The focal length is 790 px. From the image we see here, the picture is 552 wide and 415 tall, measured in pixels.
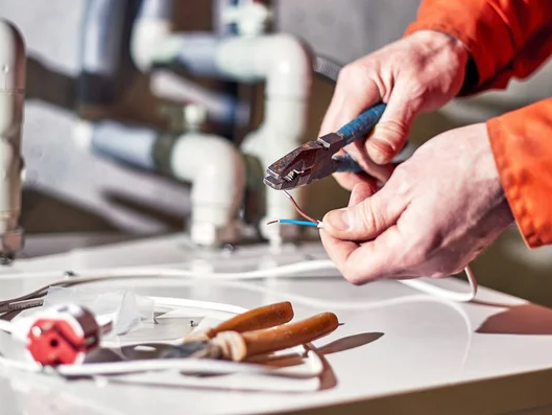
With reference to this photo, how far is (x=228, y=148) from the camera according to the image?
0.90m

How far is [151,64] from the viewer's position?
107cm

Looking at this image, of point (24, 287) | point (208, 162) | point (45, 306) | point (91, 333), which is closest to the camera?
point (91, 333)

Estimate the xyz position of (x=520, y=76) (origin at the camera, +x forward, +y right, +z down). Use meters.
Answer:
(0.81, 0.25, -0.13)

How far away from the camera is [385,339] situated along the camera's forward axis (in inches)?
23.7

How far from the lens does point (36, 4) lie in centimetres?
99

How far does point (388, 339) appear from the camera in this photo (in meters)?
0.60

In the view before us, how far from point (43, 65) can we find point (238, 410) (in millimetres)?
695

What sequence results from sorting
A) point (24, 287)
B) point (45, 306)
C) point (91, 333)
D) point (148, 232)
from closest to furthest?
point (91, 333)
point (45, 306)
point (24, 287)
point (148, 232)

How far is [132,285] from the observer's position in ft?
2.34

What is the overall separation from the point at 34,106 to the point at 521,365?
0.70m

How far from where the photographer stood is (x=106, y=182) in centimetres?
107

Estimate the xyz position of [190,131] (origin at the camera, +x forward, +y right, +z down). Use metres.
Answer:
(1.01, -0.11, -0.10)

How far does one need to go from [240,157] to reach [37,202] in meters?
0.29

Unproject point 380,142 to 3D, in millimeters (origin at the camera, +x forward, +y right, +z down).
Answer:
(637, 84, -52)

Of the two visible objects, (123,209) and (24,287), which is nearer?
(24,287)

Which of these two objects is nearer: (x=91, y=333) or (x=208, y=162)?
(x=91, y=333)

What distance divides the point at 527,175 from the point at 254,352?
0.68 feet

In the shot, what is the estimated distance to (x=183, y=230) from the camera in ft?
3.68

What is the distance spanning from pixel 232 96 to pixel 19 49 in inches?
17.1

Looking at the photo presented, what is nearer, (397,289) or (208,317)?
(208,317)

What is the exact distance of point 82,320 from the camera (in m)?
0.46

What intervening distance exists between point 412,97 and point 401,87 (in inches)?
0.5
